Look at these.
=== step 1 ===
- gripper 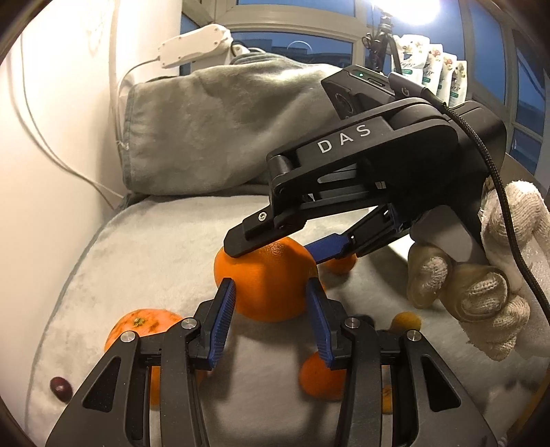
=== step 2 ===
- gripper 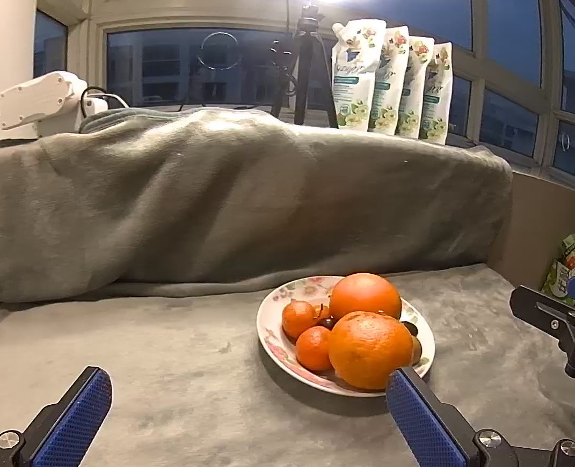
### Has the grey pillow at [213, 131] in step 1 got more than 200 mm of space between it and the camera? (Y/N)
Y

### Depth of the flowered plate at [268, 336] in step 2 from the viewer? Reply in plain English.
About 286 mm.

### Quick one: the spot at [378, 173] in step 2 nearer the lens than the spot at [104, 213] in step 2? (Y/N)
N

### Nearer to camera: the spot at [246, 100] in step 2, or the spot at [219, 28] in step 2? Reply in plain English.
The spot at [219, 28] in step 2 is nearer the lens.

